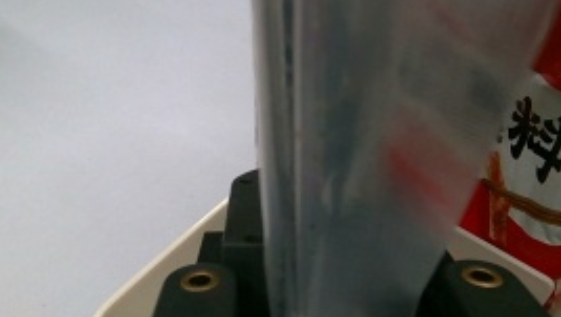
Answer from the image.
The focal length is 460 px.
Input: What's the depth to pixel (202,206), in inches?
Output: Somewhere near 11.0in.
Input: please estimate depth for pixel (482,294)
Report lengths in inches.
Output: Approximately 2.7in.
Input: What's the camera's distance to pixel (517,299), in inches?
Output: It's roughly 2.7in from the lens.
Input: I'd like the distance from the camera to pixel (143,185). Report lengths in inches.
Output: Maybe 11.4in.
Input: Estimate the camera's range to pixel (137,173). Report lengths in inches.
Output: The depth is 11.7in.
